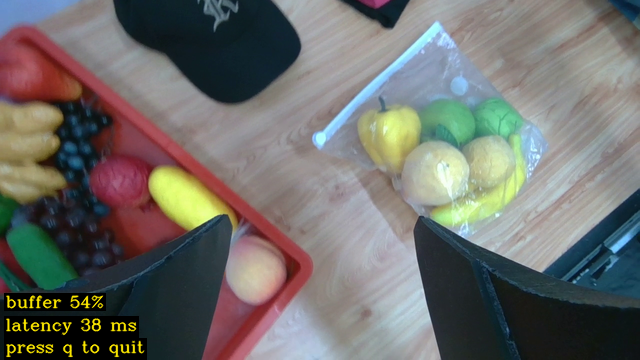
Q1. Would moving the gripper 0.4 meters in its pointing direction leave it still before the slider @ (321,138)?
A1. No

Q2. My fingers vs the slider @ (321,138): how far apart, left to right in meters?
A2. Left 0.006 meters

